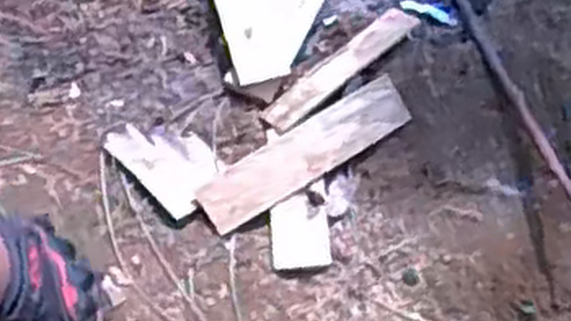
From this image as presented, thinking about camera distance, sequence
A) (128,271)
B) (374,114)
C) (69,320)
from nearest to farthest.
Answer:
1. (69,320)
2. (128,271)
3. (374,114)

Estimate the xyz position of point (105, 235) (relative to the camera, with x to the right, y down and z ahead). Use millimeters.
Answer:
(-281, 117, 1595)

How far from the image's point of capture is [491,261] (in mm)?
1621

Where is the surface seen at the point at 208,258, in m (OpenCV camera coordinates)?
(-0.123, 0.155, 1.621)

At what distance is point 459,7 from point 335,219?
49.5 centimetres

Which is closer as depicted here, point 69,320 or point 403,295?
point 69,320

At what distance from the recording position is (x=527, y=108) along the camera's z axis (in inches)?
68.12

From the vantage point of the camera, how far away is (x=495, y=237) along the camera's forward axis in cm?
163.6

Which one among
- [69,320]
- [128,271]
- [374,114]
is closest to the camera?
[69,320]

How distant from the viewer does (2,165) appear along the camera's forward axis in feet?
5.294

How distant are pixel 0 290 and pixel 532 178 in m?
1.236

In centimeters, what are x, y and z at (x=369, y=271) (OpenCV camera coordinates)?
(13.4, 17.7, 162.8)

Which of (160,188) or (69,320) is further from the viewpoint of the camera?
(160,188)

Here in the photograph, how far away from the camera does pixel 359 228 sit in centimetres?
166.0

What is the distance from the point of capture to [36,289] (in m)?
0.591

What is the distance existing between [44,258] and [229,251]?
3.354ft

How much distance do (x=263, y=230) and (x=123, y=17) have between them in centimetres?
47.8

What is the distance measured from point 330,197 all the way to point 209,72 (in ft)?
1.081

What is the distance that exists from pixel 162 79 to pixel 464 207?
1.849 feet

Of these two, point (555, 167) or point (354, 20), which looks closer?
point (555, 167)

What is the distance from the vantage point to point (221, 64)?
5.974 feet

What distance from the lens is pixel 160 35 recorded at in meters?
1.824

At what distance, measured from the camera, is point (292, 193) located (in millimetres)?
1681
